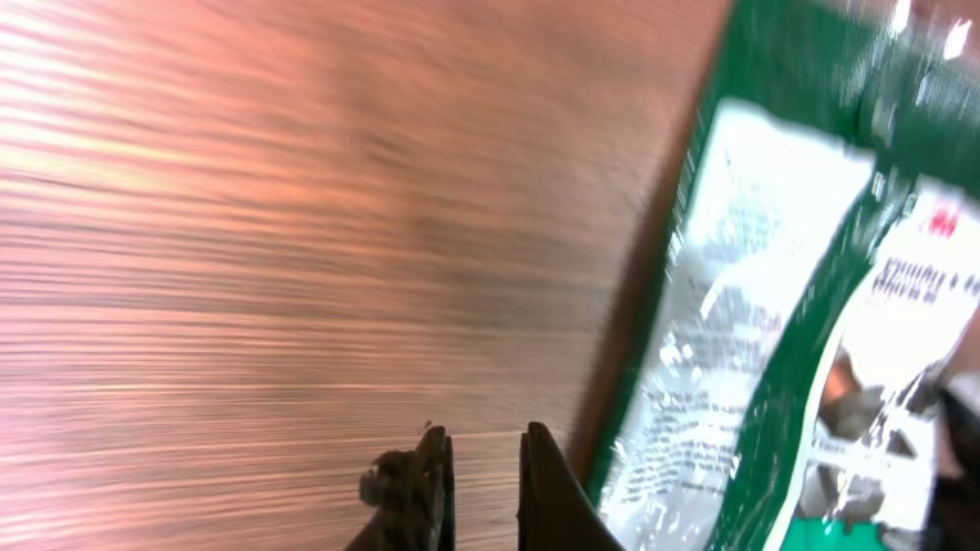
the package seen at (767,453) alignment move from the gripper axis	right 105 millimeters; down 70 millimeters
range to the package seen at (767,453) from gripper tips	143 millimeters
